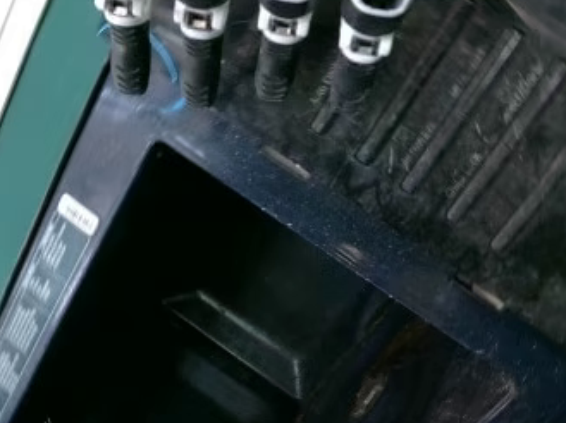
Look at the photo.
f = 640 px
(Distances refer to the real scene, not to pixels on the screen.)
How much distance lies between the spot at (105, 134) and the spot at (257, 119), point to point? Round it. 8 centimeters
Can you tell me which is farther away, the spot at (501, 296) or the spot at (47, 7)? the spot at (47, 7)
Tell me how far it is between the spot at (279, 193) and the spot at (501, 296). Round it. 9 centimeters
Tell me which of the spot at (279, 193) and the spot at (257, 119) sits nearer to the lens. the spot at (257, 119)
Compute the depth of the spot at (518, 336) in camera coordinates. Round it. 24 centimeters
